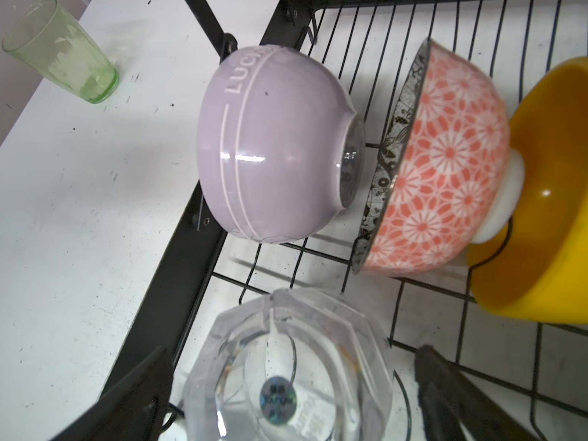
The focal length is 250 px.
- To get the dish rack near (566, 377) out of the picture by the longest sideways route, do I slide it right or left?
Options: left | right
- left
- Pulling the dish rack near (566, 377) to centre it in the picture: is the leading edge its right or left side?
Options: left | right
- left
